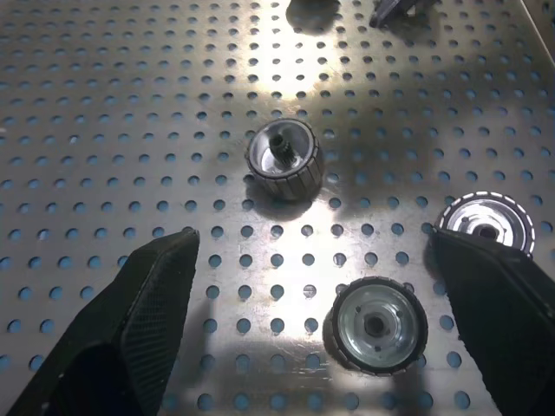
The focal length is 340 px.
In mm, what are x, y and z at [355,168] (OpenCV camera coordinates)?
(41, -23, 185)

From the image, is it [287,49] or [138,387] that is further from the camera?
[287,49]

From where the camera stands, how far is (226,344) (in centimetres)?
14.7

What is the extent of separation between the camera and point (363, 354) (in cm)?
12.3

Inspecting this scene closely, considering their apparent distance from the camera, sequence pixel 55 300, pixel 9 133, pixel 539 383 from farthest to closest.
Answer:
pixel 9 133 → pixel 55 300 → pixel 539 383

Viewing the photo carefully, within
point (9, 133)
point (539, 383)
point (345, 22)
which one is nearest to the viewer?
point (539, 383)

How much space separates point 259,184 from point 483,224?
10.9 cm

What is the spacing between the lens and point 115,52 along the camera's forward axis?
0.761 ft

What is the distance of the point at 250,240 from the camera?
169 mm

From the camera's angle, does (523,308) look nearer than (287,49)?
Yes

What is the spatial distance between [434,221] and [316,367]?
0.300 feet

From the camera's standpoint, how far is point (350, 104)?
0.674ft

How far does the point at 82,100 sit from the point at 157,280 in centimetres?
19.2

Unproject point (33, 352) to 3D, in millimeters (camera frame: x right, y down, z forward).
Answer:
(-111, 64, 149)

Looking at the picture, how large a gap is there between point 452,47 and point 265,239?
0.183m

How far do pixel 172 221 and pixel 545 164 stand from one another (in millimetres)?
203

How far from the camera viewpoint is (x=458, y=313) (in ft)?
0.280

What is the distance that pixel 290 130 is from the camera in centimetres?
16.4

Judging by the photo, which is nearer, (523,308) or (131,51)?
(523,308)

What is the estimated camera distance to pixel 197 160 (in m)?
0.191

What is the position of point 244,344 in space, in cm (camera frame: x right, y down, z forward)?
(-1.5, 5.9, 14.7)

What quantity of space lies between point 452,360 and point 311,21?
0.230 metres

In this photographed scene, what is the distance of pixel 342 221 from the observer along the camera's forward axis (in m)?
0.171
